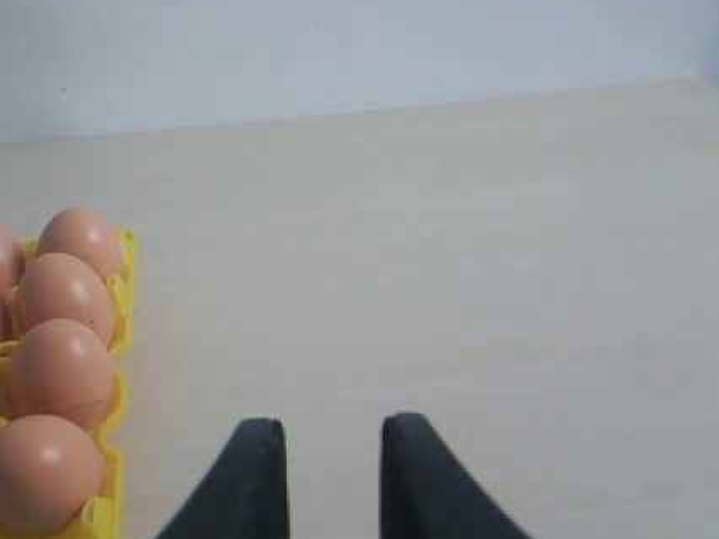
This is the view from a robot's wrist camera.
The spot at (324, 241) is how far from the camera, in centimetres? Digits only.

53.3

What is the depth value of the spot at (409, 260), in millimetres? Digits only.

512

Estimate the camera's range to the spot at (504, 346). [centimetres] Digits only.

44.1

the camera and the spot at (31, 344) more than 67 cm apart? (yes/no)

no

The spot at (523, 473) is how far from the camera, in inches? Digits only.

14.5

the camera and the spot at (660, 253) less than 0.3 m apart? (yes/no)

no

